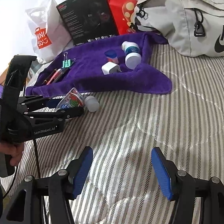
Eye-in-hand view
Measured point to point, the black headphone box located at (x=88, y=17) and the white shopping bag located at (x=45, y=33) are 7.4 inches apart.
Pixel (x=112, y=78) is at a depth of 8.1 inches.
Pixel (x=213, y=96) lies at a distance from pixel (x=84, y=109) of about 9.5 inches.
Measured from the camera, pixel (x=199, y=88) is 6.8 inches away.
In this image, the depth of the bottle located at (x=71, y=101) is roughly 8.5 inches.
